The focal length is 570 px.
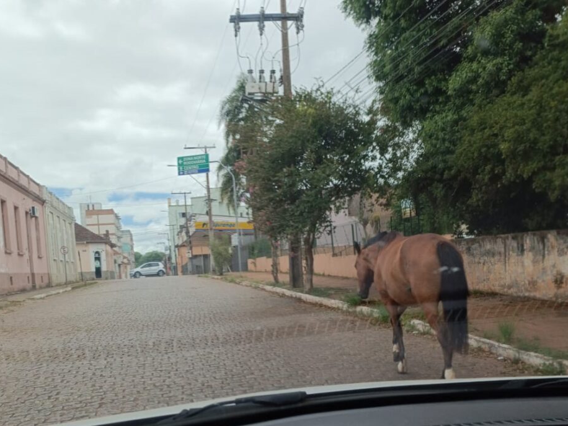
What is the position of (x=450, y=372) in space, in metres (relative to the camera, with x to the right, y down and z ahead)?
(1.54, 1.47, 5.27)

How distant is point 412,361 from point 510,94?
591cm

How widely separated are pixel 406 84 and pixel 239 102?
22.2m

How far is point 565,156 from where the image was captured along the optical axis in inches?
338

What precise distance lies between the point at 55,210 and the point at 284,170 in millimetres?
30013

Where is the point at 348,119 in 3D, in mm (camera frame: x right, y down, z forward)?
(1607, -2320, 14184)

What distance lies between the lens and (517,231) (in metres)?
12.4

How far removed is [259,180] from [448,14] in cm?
600

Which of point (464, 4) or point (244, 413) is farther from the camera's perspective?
point (464, 4)

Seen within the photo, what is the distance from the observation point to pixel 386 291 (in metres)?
6.59

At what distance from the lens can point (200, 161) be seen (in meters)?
42.6

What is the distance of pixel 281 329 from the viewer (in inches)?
376

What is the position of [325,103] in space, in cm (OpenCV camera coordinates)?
(105, -273, 1433)

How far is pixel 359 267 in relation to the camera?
758cm

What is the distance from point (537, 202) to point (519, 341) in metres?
5.28

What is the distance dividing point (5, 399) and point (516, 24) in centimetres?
1069

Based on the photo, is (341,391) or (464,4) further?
(464,4)

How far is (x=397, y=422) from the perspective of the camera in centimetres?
223

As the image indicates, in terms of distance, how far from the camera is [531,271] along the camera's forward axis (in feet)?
34.9

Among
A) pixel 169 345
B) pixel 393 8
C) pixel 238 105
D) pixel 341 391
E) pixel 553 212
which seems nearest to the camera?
pixel 341 391

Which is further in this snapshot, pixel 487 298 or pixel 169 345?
pixel 487 298

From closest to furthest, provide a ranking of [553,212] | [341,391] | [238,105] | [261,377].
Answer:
[341,391], [261,377], [553,212], [238,105]

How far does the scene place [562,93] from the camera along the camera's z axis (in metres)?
8.32
